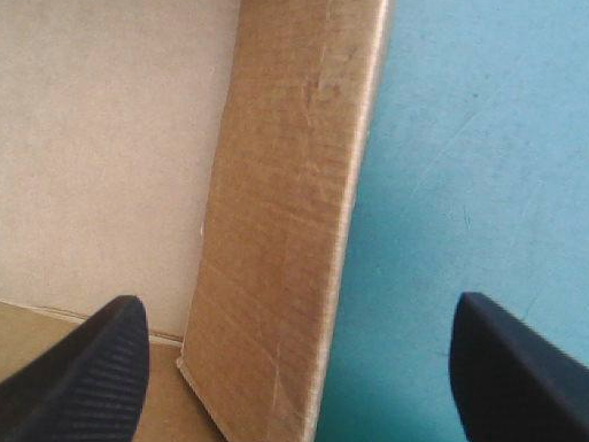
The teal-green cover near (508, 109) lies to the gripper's right.
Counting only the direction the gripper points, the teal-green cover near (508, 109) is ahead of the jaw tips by 14.8 centimeters.
